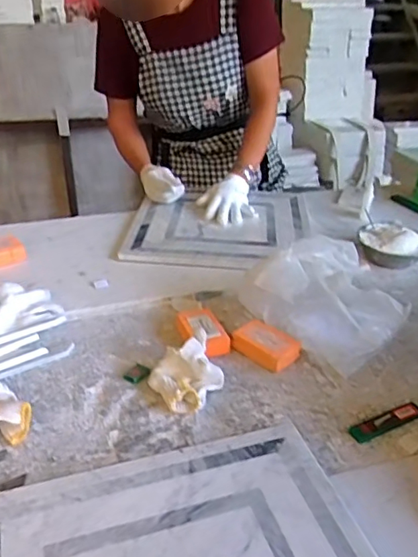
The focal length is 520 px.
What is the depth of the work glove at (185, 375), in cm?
72.6
